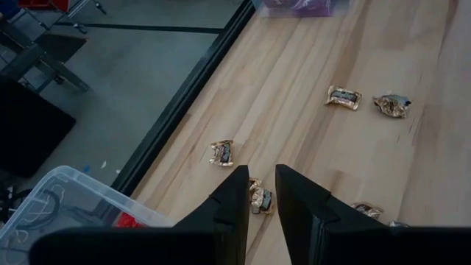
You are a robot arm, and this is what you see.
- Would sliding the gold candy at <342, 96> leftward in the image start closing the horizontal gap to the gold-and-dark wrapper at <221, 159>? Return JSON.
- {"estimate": "yes"}
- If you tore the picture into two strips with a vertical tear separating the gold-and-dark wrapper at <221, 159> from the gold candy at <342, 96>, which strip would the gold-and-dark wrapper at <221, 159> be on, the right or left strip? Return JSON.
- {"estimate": "left"}
